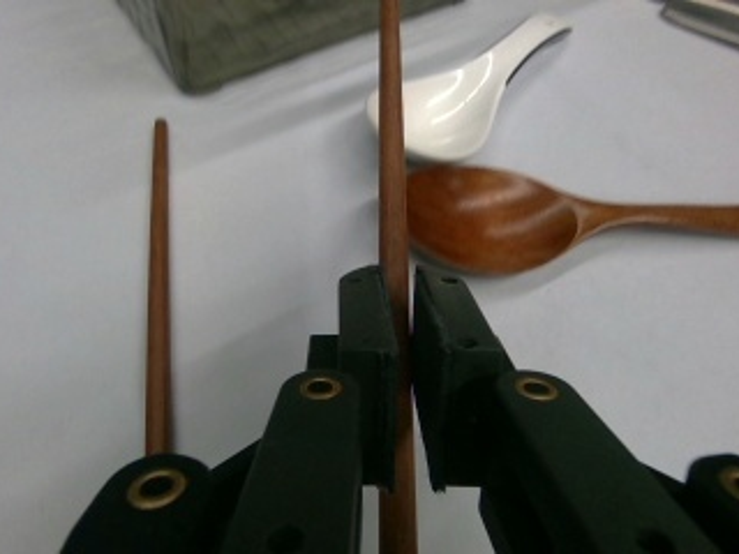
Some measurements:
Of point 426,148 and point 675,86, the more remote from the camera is point 675,86.
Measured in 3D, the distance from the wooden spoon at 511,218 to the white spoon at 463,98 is 5.7 cm.
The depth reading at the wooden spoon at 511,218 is 17.1 cm.
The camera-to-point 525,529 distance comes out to 6.4 cm.
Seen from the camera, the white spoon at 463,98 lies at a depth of 19.6 cm.
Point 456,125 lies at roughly 18.9 cm from the camera.
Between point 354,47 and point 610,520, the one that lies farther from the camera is point 354,47.
